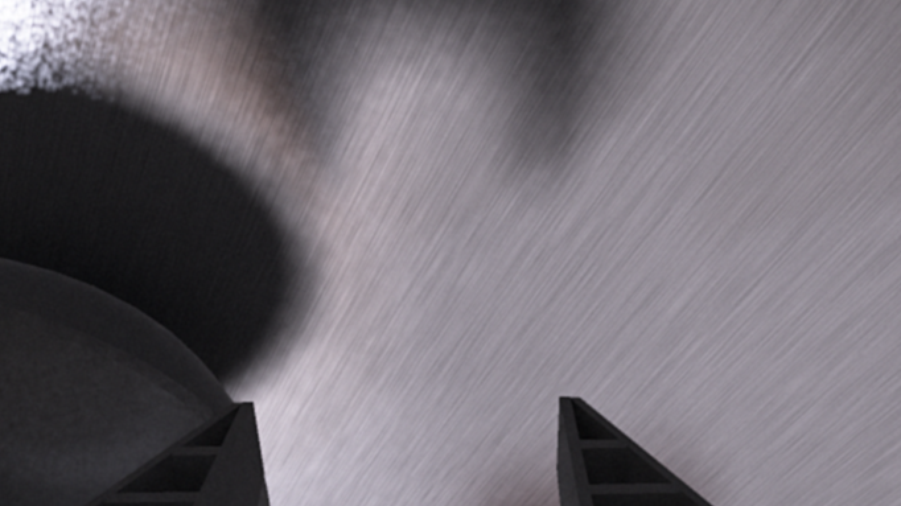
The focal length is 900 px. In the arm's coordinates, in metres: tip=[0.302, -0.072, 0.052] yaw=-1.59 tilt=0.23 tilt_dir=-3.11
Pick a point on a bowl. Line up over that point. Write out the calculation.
Bowl: at (46, 398)
Where the gripper would land: (415, 281)
Error right in the picture: about -0.078 m
Error up in the picture: about -0.029 m
Picture right, in the arm's axes = (cos(yaw), sin(yaw)) = (cos(-1.59), sin(-1.59)) = (-0.019, -1.000)
Picture up, in the arm's axes = (-sin(yaw), cos(yaw)) = (1.000, -0.019)
Move = error right * picture right + error up * picture up = -0.078 * (-0.019, -1.000) + (-0.029) * (1.000, -0.019) = (-0.028, 0.079) m
Target = tip + move = (0.302, -0.072) + (-0.028, 0.079) = (0.274, 0.007) m
Length of the move = sqrt((-0.028)^2 + 0.079^2) = 0.084 m
Already lined up (within 0.02 m)? 0.084 >= 0.02, so no
